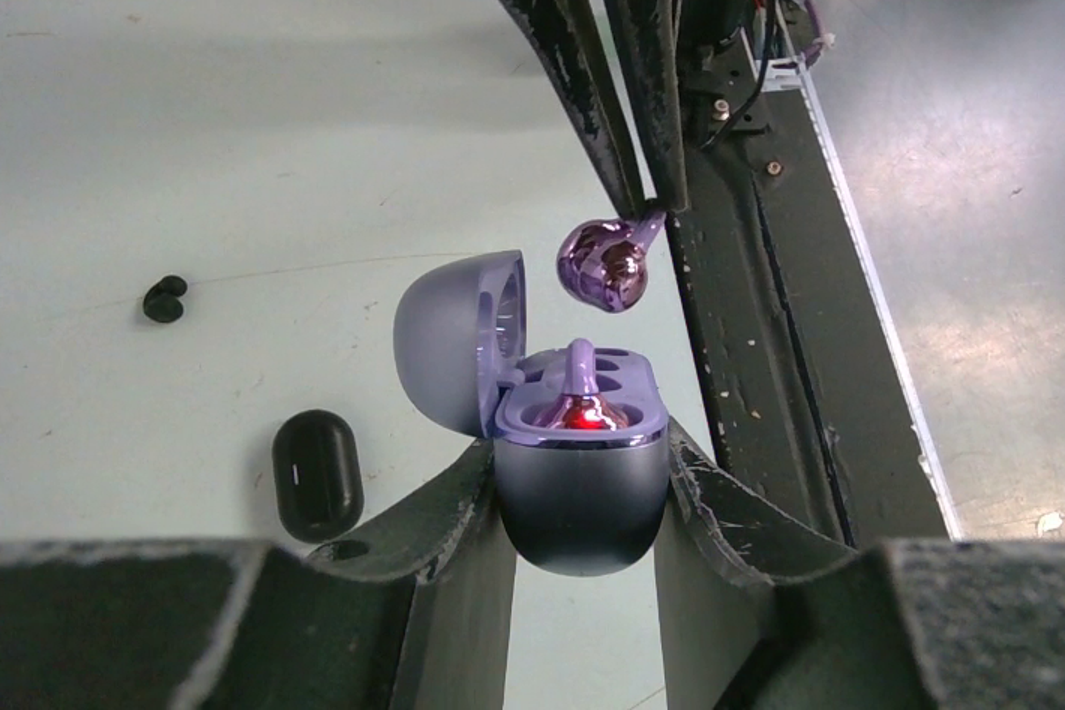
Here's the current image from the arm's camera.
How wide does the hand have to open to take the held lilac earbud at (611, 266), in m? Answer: It's about 0.017 meters across.
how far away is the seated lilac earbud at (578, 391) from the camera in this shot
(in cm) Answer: 9.6 centimeters, roughly.
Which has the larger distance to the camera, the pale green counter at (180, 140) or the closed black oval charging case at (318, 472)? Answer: Probably the pale green counter.
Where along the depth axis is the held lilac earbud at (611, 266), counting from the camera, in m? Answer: Roughly 0.122 meters.
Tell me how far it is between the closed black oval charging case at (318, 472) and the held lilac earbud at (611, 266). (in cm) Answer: Straight line: 24.9 centimeters.
